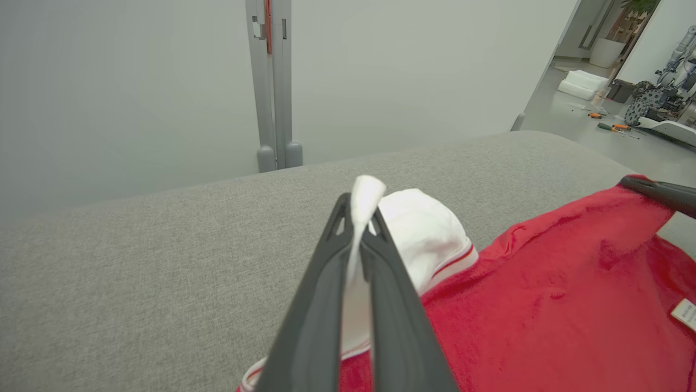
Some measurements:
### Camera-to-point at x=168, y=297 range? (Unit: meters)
The camera is 0.18 metres from the point at x=168, y=297.

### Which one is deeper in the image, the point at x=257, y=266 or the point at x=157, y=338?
The point at x=257, y=266 is deeper.

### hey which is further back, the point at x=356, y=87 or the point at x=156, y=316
Probably the point at x=356, y=87.

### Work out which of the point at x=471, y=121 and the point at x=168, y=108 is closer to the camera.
Closer: the point at x=168, y=108

